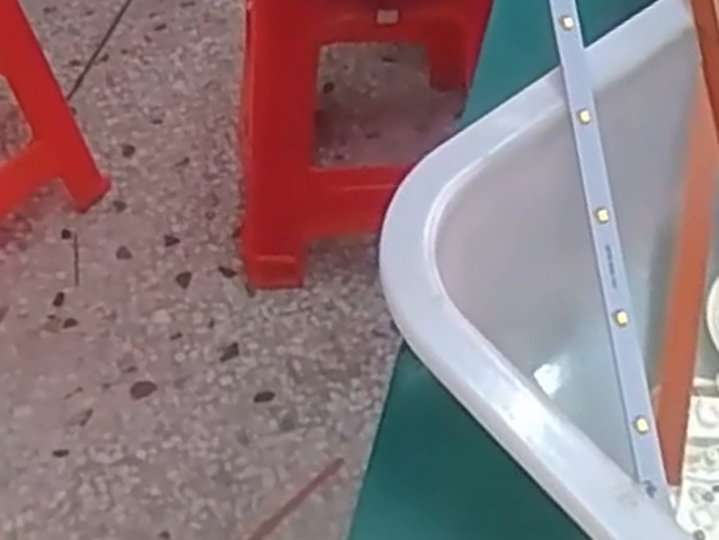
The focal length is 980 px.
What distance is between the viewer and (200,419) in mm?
1211

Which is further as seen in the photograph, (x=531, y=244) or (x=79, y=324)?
(x=79, y=324)

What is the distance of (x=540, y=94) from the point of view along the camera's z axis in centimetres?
33.2

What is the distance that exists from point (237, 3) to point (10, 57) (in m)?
0.610

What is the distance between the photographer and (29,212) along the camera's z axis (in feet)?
4.581

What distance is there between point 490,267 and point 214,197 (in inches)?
42.41

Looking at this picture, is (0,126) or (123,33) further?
(123,33)

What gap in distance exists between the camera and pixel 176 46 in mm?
1641

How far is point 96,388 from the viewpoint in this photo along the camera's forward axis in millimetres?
1219

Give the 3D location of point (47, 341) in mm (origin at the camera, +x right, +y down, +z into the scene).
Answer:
(-410, 94, 1269)

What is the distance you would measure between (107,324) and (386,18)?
56.5 cm

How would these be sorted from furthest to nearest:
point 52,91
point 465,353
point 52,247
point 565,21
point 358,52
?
point 358,52 → point 52,247 → point 52,91 → point 565,21 → point 465,353

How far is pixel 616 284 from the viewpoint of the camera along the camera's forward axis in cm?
32.4

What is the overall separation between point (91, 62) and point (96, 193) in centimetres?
30.4

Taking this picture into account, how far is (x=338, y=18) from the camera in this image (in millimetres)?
1014

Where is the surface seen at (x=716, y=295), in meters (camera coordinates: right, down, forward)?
(0.127, 0.008, 0.366)

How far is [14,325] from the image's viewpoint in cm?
128.2

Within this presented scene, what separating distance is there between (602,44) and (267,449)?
2.991 feet

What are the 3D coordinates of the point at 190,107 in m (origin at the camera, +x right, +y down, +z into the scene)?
(-0.271, -0.260, 1.540)

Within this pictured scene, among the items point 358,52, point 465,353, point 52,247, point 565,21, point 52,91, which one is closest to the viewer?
point 465,353

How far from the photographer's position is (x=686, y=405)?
34.4 cm

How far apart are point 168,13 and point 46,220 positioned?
49.7 centimetres

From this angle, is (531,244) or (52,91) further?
(52,91)
